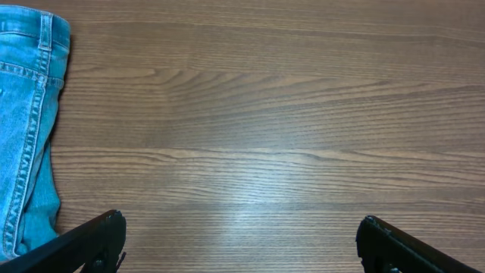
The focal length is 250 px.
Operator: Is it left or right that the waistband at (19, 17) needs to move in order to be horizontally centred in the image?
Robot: Right.
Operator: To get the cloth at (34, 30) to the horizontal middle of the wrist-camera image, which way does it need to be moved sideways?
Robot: Right.
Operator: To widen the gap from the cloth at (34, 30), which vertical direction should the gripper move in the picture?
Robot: Down.
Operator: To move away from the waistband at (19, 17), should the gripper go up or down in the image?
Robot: Down.
